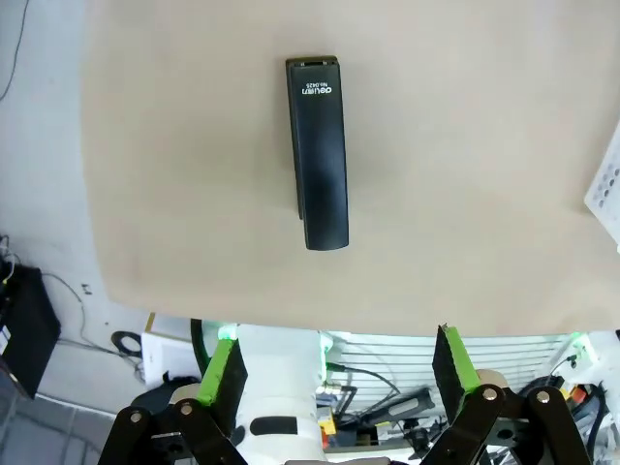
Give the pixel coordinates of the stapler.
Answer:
(318, 150)

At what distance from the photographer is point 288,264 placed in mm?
307

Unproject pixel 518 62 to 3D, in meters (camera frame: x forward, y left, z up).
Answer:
(0.208, -0.157, 0.132)

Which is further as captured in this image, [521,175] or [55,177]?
[55,177]

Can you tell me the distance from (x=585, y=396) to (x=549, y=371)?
0.620 ft

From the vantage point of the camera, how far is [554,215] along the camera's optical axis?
294 millimetres

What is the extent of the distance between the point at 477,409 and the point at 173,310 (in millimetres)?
310

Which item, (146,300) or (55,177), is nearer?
(146,300)

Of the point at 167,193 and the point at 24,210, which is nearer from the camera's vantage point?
the point at 167,193

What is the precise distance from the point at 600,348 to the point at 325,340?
69.7cm

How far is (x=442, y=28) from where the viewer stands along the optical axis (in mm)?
196

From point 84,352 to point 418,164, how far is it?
2299 millimetres

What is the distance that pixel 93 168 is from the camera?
238 millimetres

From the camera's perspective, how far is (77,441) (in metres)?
2.38

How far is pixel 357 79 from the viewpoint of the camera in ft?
0.71

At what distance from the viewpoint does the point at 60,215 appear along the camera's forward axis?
113.1cm

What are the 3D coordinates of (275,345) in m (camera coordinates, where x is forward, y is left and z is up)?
(0.474, 0.048, -0.150)

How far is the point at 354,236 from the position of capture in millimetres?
293
